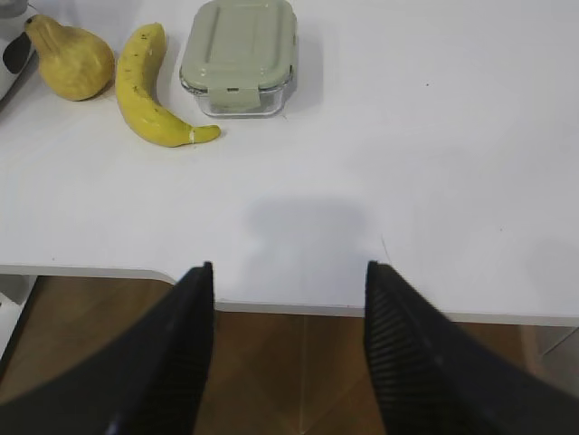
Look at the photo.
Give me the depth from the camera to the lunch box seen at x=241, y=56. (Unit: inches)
16.2 inches from the camera.
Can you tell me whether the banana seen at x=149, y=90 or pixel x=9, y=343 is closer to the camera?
It's the banana seen at x=149, y=90.
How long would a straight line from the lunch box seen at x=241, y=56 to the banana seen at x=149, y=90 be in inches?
~4.2 inches
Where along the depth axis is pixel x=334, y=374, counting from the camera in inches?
Pixel x=334, y=374 sits about 44.6 inches away.
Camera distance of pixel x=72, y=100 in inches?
The depth is 18.3 inches.
